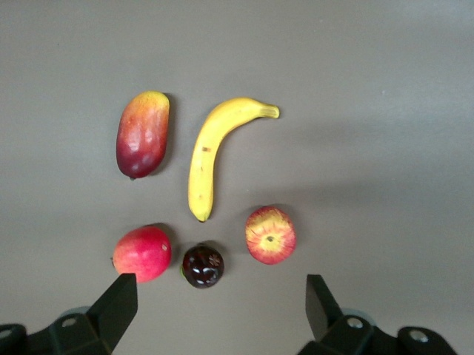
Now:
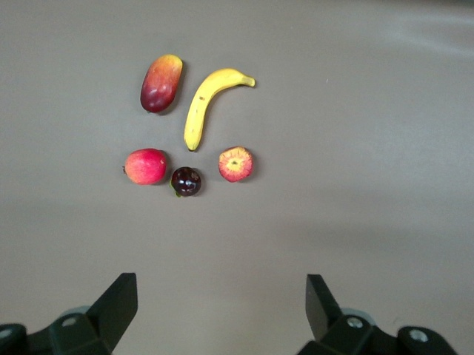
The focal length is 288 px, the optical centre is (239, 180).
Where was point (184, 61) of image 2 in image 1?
[170, 96]
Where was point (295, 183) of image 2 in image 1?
[354, 242]
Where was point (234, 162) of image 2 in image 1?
[269, 238]
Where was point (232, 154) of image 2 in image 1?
[266, 228]
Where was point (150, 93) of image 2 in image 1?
[130, 153]
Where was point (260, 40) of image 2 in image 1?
[276, 46]
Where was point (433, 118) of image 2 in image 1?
out of view
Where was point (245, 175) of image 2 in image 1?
[287, 254]
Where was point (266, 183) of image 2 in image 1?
[314, 248]
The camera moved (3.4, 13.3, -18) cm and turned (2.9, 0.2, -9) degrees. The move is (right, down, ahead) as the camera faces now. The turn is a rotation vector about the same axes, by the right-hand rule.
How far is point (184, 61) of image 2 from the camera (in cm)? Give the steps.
Match in image 1: (170, 96)
Lens distortion: small
Corrected for the turn = (170, 96) rotated by (-2.9, -0.2, 9) degrees = (183, 102)
Parallax in y = 102 − 61 = 41 px
Pixels from centre = 102 − 180 = -78 px
Depth = (focal length × move down − pixels from centre × move ahead) / parallax = (288 × 13.3 − (-78) × (-18)) / 41 = (3830.4 − 1404) / 41 = 2426.4 / 41 = 59.2 cm
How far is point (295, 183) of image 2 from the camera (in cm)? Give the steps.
Match in image 1: (354, 242)
Lens distortion: small
Corrected for the turn = (354, 242) rotated by (-2.9, -0.2, 9) degrees = (342, 275)
Parallax in y = 275 − 183 = 92 px
Pixels from centre = 275 − 180 = 95 px
Depth = (focal length × move down − pixels from centre × move ahead) / parallax = (288 × 13.3 − 95 × (-18)) / 92 = (3830.4 − (-1710)) / 92 = 5540.4 / 92 = 60.2 cm
